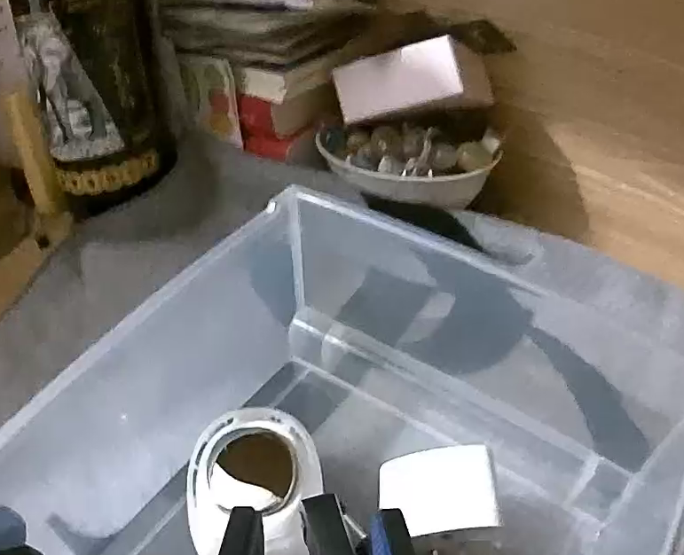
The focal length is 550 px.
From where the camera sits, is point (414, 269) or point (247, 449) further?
point (414, 269)

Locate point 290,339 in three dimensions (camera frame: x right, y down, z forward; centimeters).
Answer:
(-2.2, 2.6, 23.2)

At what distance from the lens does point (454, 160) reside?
29.2cm

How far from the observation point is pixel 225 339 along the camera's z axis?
0.635ft

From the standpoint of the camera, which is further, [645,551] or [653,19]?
[653,19]

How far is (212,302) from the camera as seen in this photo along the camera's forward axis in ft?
0.593

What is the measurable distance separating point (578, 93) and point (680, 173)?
0.254 ft

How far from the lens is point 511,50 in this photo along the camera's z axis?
1.011 ft

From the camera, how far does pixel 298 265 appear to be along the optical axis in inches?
8.50

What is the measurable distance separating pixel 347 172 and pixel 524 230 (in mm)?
103

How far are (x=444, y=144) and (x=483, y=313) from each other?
5.78 inches

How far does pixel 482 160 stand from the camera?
296mm

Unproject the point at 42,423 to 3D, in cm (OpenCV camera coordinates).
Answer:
(-8.2, 3.6, 12.9)

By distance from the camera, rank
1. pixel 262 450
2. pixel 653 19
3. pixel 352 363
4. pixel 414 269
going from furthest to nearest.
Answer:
pixel 653 19, pixel 352 363, pixel 414 269, pixel 262 450

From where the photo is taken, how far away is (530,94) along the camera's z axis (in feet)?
1.052

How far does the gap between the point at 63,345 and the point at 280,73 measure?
0.183 metres

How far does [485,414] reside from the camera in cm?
19.9

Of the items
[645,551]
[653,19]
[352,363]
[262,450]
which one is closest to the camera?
[645,551]

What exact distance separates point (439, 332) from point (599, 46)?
21.6cm

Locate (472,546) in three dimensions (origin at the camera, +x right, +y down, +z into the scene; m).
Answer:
(0.039, 0.076, 0.141)

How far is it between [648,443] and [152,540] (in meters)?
0.178

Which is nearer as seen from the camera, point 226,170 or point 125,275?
point 125,275

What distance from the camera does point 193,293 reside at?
17.2cm
